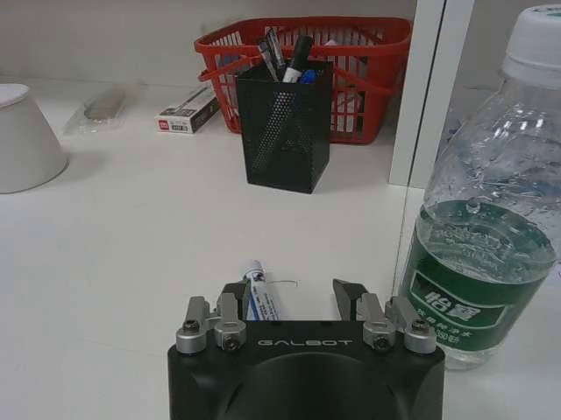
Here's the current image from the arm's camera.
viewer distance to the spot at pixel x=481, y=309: 16 centimeters
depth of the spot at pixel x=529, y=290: 15 centimeters
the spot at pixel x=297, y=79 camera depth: 33 centimeters
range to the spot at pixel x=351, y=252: 28 centimeters
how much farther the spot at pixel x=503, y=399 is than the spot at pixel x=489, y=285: 4 centimeters
